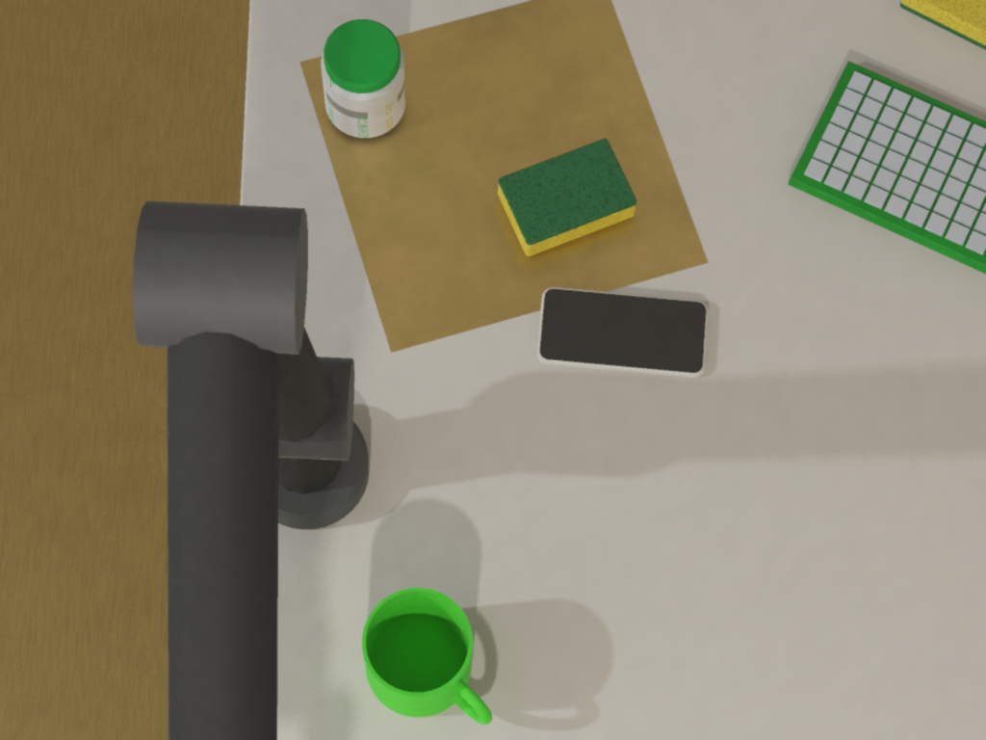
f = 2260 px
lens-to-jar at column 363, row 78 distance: 1.9m.
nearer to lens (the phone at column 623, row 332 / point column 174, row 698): Point column 174, row 698.
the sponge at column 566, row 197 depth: 1.9m.
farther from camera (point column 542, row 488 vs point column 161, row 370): Point column 161, row 370.
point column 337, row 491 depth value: 1.8m.
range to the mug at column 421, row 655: 1.8m.
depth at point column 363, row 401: 1.9m.
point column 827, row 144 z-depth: 2.0m.
